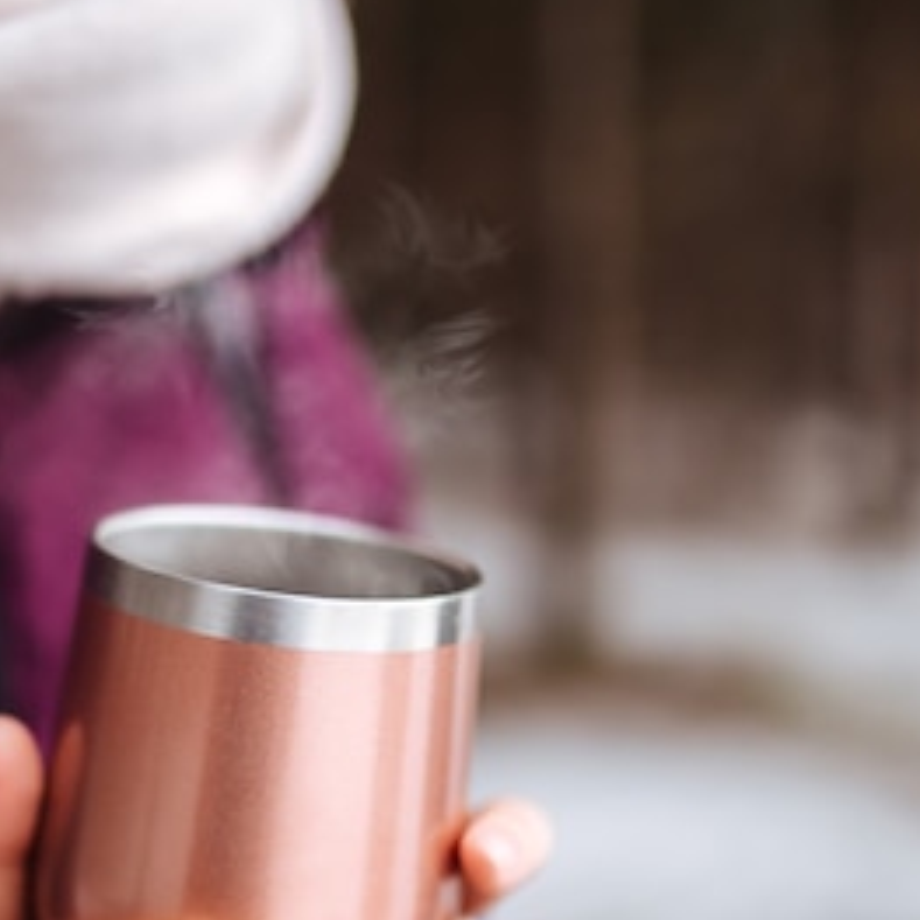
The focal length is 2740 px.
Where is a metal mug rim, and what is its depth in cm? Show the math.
Location: (281, 603)
Opposite edges: (89, 561), (473, 606)
Span in the image = √((473 − 89)² + (606 − 561)²) = 387 px
Real span ≈ 7.5 cm
Distance from the camera = focal length × real span ÷ span in the image = 2740 × 7.5 ÷ 387 = 53.1 cm
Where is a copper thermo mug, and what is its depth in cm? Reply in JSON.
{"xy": [264, 743], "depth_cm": 53.5}
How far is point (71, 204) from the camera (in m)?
0.668
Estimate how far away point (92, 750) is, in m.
0.551
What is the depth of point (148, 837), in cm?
54.1
